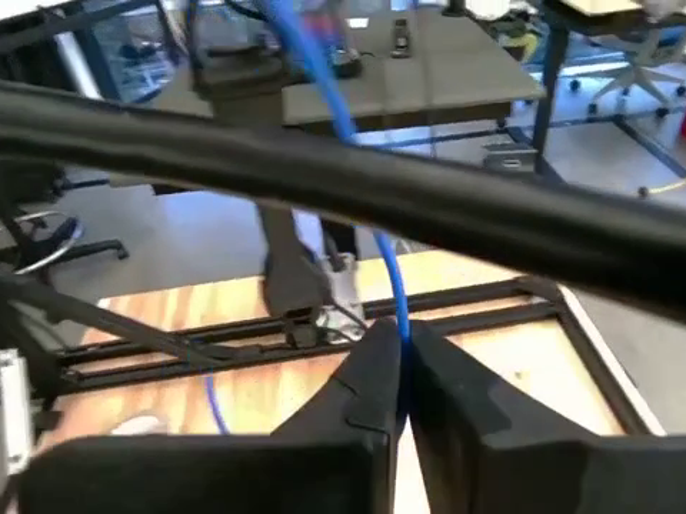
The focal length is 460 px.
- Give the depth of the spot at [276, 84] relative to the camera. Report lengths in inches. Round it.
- The depth is 17 in.
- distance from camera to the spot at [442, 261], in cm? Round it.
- Looks like 77 cm.
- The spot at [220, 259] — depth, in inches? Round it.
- Around 81 in.
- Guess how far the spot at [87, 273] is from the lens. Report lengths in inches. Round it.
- That's 81 in.
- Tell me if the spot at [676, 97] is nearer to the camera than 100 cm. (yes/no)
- no
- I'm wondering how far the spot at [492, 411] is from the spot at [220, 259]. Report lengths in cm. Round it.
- They're about 207 cm apart.
